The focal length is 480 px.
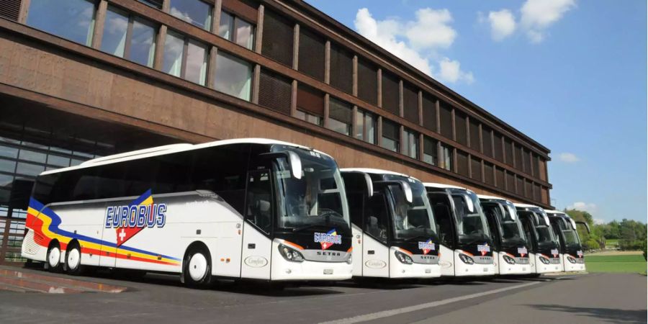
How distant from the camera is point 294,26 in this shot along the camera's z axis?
86.2 ft

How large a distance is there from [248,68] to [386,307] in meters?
17.3

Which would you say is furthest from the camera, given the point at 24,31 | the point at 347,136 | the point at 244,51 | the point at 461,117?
the point at 461,117

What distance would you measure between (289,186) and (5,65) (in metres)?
11.7

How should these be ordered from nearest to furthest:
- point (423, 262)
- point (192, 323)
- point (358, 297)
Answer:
point (192, 323) → point (358, 297) → point (423, 262)

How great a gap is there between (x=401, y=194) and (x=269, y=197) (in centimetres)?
515

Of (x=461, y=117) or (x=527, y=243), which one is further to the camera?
(x=461, y=117)

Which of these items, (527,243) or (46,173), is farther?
(527,243)

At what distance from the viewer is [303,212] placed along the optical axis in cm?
1030

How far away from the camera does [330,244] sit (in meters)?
10.6

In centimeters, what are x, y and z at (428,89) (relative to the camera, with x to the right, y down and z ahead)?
(797, -554, 3709)

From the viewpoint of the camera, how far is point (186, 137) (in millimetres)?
19844

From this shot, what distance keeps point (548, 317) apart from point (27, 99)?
647 inches

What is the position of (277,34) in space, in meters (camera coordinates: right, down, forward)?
(-2.44, -6.66, 25.39)

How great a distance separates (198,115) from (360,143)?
11.1 meters

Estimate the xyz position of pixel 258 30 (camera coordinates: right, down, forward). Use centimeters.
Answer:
(-329, -656, 2419)

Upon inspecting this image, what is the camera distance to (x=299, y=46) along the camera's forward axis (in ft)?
87.3

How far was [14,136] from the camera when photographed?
19.9 m

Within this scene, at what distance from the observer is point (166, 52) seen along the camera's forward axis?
67.6ft

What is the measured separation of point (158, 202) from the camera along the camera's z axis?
12492 millimetres

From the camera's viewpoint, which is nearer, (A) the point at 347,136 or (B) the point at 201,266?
(B) the point at 201,266

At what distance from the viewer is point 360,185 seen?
47.4ft

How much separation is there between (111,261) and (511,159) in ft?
150
